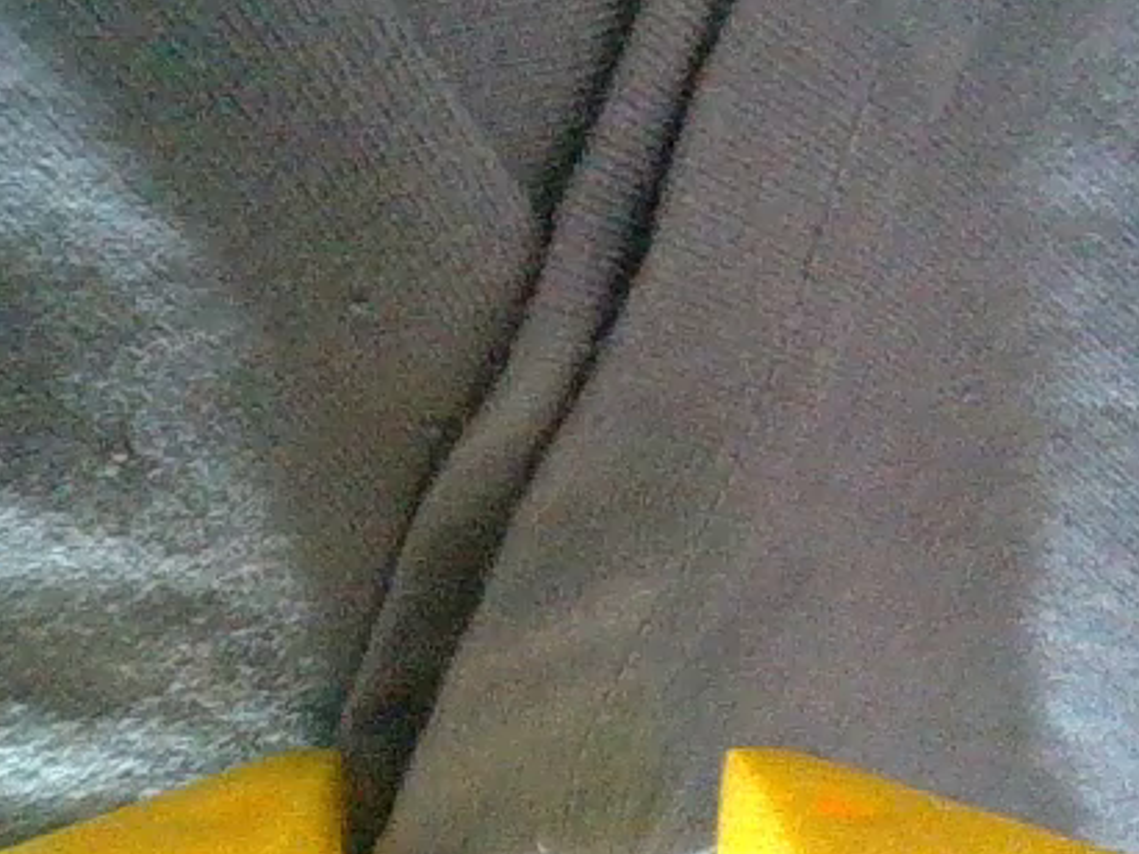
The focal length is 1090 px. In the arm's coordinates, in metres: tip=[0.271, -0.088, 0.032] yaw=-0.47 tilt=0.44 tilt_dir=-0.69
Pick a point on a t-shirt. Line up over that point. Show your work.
T-shirt: at (902, 281)
Spot straight below the gripper: (504, 754)
Error right in the image ~ 0.042 m
Error up in the image ~ 0.036 m
Image right, in the arm's axes = (cos(yaw), sin(yaw)) = (cos(-0.47), sin(-0.47)) = (0.892, -0.453)
Image up, in the arm's axes = (-sin(yaw), cos(yaw)) = (0.453, 0.892)
Move = error right * image right + error up * image up = 0.042 * (0.892, -0.453) + 0.036 * (0.453, 0.892) = (0.054, 0.013) m
Target = tip + move = (0.271, -0.088) + (0.054, 0.013) = (0.325, -0.075) m
Distance to move = sqrt(0.054**2 + 0.013**2) = 0.056 m
Lined up to begin with (within 0.02 m)? 0.056 >= 0.02, so no
